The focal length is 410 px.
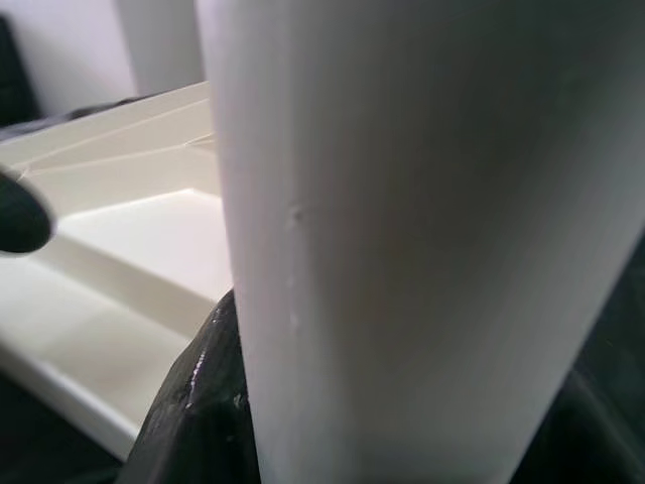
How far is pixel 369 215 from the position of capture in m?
0.048

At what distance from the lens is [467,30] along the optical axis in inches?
1.56

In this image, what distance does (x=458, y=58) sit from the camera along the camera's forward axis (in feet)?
0.133

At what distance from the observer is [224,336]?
0.208 ft

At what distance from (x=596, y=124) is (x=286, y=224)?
0.123 ft

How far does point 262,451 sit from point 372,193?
4.3cm

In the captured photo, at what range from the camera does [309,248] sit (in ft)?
0.170

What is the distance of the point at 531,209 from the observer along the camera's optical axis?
4.8cm

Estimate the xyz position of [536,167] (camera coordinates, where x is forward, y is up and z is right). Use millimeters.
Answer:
(46, 8, 24)

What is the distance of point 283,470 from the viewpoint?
61mm

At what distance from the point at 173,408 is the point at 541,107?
0.060 metres

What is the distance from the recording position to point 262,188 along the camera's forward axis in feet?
0.172

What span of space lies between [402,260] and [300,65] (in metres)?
0.025

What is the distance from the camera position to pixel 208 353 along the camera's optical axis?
6.2 centimetres

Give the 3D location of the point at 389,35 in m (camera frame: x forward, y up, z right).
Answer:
(0.041, 0.020, 0.007)

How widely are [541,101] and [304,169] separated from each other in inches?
1.04

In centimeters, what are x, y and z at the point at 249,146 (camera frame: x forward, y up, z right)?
(5.2, 1.1, -0.9)
